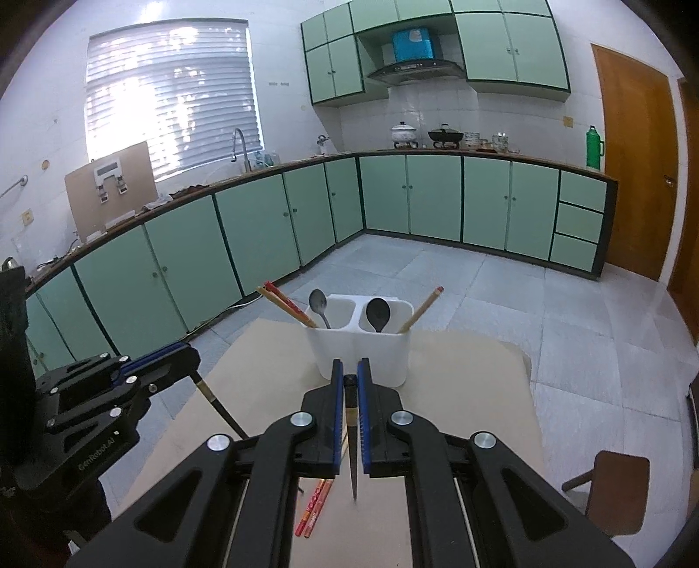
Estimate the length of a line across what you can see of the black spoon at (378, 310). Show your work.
Actual span ≈ 3.8 cm
Edge pixels: (370, 323), (386, 301)
Span in the image = √((386 − 370)² + (323 − 301)²) = 27 px
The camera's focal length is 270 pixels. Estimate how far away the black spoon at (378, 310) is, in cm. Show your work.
Depth = focal length × actual span / span in the image = 270 × 3.8 / 27 = 38.0 cm
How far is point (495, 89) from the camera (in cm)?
139.6
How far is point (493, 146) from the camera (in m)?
1.527
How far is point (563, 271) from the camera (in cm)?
151.5
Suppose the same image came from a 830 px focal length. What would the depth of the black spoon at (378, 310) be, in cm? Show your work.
Depth = focal length × actual span / span in the image = 830 × 3.8 / 27 = 116.8 cm
